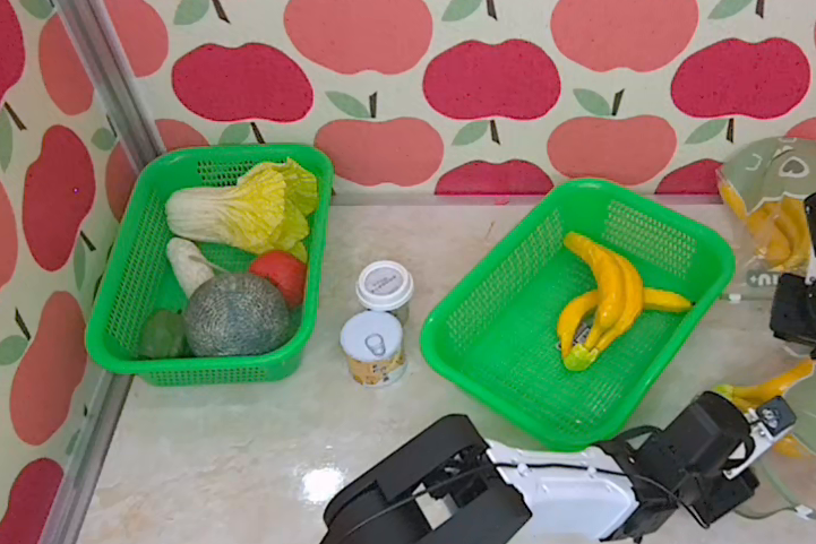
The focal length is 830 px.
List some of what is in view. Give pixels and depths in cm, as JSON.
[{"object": "green pepper toy", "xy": [164, 334], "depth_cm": 101.5}, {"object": "napa cabbage toy", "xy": [269, 208], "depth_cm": 108.6}, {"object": "red tomato toy", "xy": [277, 266], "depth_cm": 106.6}, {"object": "green basket with vegetables", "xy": [215, 266], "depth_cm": 111.6}, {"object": "empty green plastic basket", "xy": [497, 329], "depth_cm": 107.7}, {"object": "pull-tab tin can", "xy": [372, 342], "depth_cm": 100.8}]
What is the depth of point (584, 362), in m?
1.024
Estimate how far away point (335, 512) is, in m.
0.569
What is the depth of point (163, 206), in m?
1.142
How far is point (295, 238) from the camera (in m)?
1.174
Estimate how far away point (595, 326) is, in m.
1.025
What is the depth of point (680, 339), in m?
0.964
